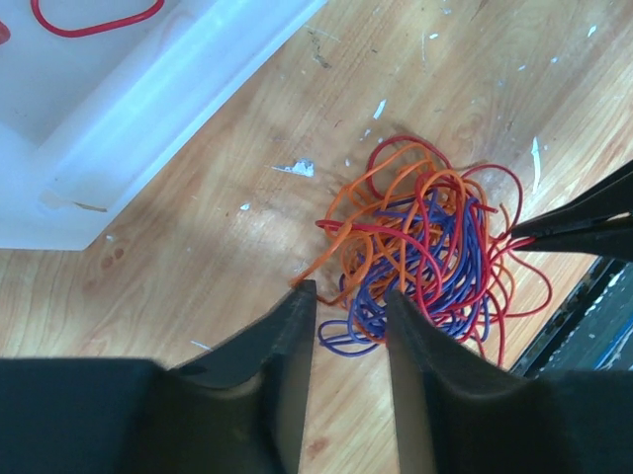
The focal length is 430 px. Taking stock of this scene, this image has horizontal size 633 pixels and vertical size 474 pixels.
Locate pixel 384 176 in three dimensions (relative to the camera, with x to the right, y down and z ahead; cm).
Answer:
(3.2, -2.8, 19.7)

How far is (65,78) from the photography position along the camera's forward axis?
0.14m

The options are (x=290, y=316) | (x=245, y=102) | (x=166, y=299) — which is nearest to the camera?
(x=290, y=316)

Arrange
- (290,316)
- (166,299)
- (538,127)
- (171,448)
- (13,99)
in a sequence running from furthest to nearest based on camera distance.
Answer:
(538,127), (166,299), (13,99), (290,316), (171,448)

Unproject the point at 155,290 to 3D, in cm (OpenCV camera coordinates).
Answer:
(-6.5, 2.2, 18.0)

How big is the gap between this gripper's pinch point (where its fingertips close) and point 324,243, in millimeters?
55

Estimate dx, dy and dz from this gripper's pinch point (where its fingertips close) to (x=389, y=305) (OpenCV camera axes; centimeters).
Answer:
(0.9, 0.0, -2.6)

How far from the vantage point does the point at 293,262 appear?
198 mm

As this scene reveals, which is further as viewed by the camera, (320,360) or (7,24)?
(320,360)

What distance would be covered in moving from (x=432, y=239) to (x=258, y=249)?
0.08 meters

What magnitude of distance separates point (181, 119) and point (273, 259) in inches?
3.34

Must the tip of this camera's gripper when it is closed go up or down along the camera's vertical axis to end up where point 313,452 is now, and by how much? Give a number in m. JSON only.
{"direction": "down", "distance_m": 0.111}

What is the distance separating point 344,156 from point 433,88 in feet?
0.17

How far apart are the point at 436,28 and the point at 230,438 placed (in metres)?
0.18

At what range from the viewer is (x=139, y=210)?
0.17 metres

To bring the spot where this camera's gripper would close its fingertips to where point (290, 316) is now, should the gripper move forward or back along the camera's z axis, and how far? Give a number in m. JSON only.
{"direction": "back", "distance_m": 0.039}

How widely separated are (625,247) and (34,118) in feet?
0.67

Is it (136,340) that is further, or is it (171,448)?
(136,340)

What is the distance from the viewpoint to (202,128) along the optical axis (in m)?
0.16

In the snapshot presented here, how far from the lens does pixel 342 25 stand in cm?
16.3

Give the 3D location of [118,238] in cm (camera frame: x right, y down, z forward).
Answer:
(-7.4, 0.1, 16.7)

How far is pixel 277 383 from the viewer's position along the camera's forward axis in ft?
0.23

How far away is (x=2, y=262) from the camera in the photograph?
0.16m

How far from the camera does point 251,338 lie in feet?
0.32

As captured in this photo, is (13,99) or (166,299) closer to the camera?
(13,99)

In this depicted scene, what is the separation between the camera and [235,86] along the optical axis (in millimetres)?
128

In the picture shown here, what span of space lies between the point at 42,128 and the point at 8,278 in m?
0.06
